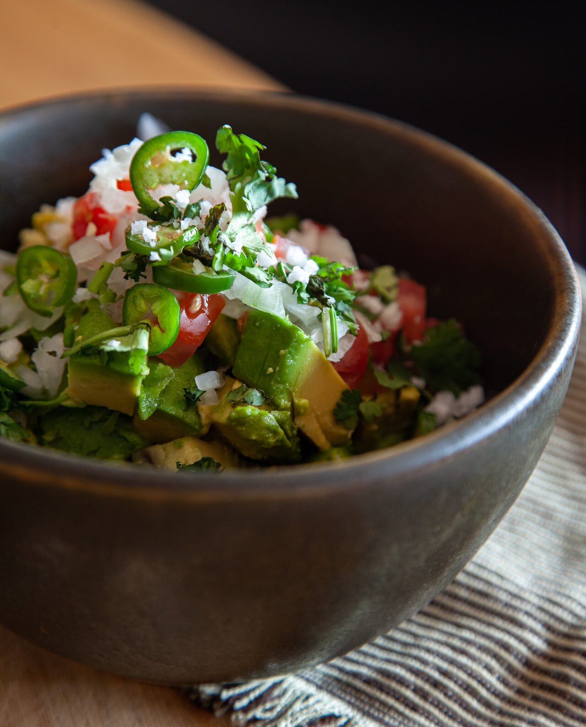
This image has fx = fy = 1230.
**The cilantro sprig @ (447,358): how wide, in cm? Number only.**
1.9

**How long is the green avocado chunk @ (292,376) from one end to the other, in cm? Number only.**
3.6

